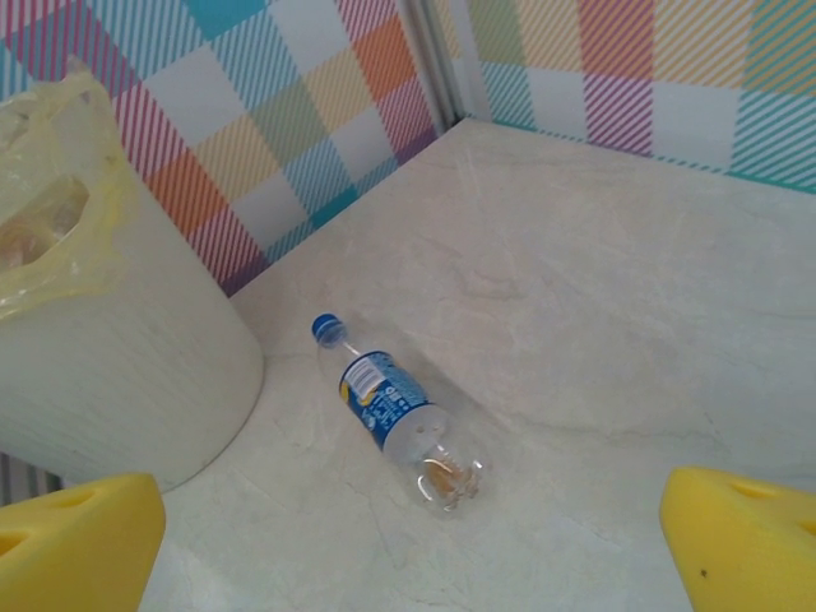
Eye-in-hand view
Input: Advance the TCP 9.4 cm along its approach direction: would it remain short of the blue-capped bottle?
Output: Yep
